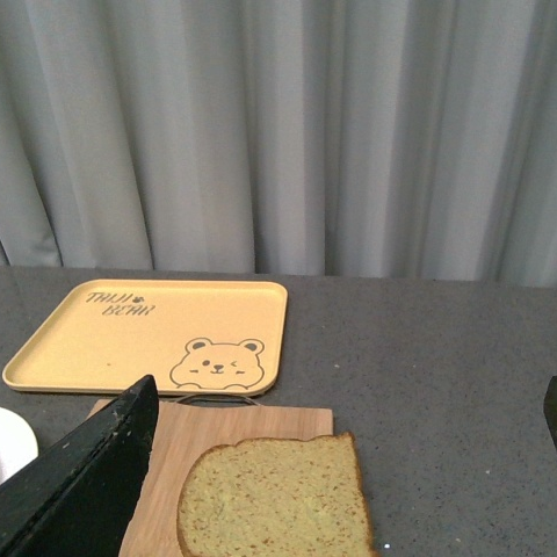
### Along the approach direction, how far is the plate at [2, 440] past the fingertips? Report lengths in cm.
Measured along the approach axis, the fingertips are short of the plate at [2, 440] by 21.0 centimetres.

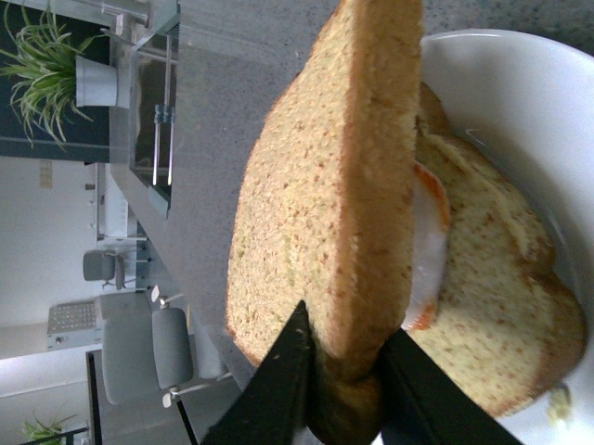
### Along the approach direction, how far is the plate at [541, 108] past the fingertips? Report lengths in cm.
Measured along the approach axis, the fingertips are short of the plate at [541, 108] by 4.5 centimetres.

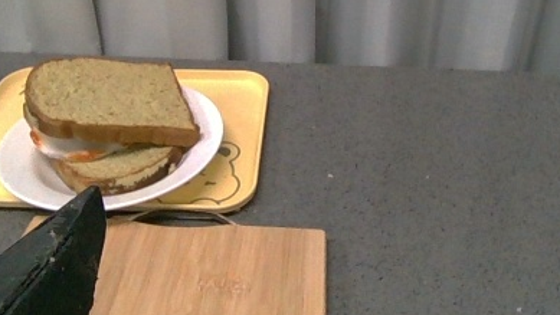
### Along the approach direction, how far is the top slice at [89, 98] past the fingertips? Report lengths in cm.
Measured along the approach axis, the fingertips are short of the top slice at [89, 98] by 34.3 centimetres.

